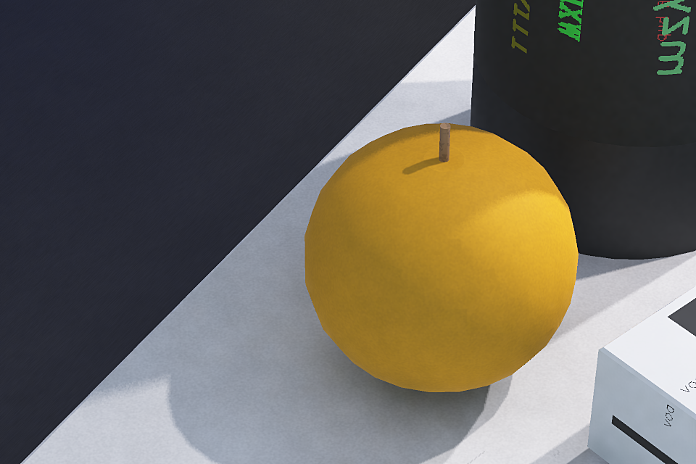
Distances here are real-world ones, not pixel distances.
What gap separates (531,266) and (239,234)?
105.4 centimetres

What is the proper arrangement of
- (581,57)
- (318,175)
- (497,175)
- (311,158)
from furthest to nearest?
(311,158)
(318,175)
(581,57)
(497,175)

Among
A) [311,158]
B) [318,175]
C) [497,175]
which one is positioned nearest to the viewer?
[497,175]

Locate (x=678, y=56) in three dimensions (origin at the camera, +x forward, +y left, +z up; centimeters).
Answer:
(48.7, -8.4, 4.5)

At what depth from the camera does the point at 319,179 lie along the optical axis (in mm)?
559

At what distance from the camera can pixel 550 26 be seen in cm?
49.2

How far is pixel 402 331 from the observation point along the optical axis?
456mm

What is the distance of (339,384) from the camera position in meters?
0.495

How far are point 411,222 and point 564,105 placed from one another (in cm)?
7.3

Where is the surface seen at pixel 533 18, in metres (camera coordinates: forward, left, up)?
(0.495, -0.048, 0.055)

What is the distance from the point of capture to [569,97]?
0.502 meters

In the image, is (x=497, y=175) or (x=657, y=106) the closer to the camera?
(x=497, y=175)

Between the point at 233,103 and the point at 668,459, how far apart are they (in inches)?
47.44

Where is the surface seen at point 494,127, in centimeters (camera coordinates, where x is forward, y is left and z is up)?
(53.2, -4.1, 2.9)

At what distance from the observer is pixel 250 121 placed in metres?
1.614

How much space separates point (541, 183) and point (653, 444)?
0.069 meters

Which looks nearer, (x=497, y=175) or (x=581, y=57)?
(x=497, y=175)

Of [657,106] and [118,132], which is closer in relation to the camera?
[657,106]

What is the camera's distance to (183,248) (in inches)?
58.68

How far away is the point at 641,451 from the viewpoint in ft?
1.509

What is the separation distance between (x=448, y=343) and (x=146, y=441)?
0.272 ft

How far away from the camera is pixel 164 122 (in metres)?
1.614

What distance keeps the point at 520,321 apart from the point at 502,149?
4.4 cm
